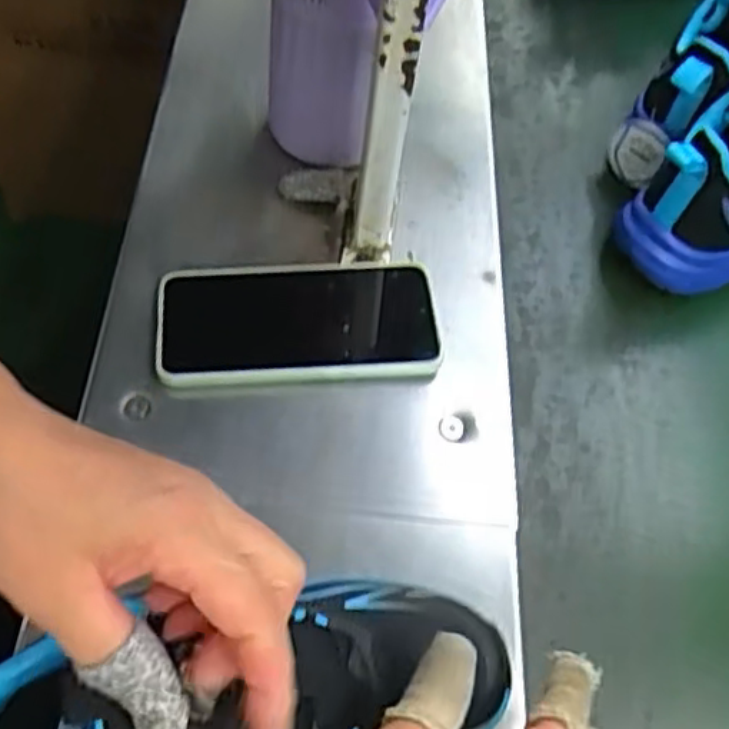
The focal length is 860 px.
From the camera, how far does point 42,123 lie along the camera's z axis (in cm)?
117.1

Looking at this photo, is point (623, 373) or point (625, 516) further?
point (623, 373)

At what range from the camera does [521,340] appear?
1.804 feet

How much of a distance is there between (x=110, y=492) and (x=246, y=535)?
1.99 inches

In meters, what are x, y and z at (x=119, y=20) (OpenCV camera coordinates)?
(-0.294, -0.412, 0.990)

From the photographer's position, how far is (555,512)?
48.4 centimetres

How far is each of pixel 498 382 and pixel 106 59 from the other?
774 millimetres

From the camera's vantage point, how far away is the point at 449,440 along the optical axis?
18.98 inches

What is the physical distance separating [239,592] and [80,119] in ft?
3.343

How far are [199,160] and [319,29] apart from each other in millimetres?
152

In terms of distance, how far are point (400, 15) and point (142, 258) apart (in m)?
0.240

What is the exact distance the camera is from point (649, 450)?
509 mm

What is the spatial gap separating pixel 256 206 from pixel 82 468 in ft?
1.066

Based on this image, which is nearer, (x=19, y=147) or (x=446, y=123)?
(x=446, y=123)

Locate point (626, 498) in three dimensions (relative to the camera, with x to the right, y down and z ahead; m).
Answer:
(0.144, 0.073, 0.490)

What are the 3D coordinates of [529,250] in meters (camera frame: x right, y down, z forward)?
(0.110, -0.076, 0.581)

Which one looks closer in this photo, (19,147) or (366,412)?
(366,412)

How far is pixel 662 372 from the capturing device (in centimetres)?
54.6

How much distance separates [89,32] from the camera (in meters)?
1.014

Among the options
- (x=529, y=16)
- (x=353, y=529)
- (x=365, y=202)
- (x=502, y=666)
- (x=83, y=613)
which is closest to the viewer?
(x=83, y=613)

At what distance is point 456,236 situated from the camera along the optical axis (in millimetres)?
562

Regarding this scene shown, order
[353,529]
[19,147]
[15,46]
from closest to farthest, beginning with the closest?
[353,529], [15,46], [19,147]

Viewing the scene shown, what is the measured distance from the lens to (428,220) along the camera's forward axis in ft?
1.876
